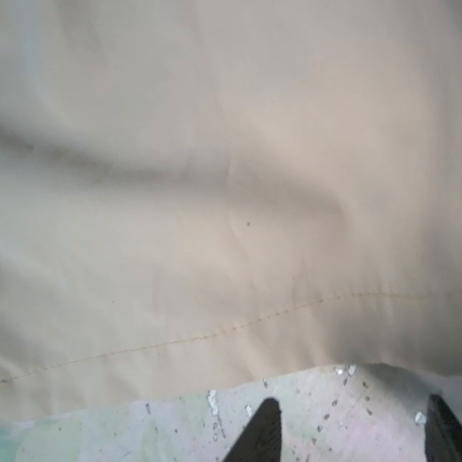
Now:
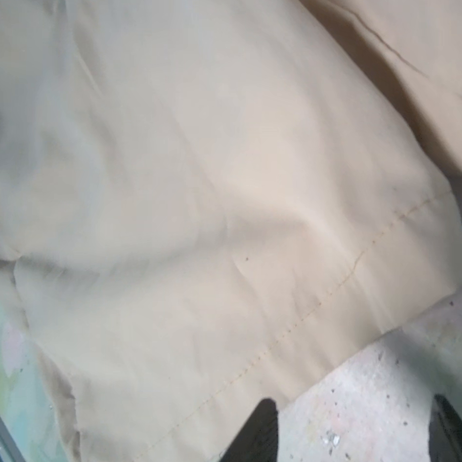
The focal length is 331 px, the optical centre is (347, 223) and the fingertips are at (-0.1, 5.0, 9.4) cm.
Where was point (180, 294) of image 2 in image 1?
[147, 221]
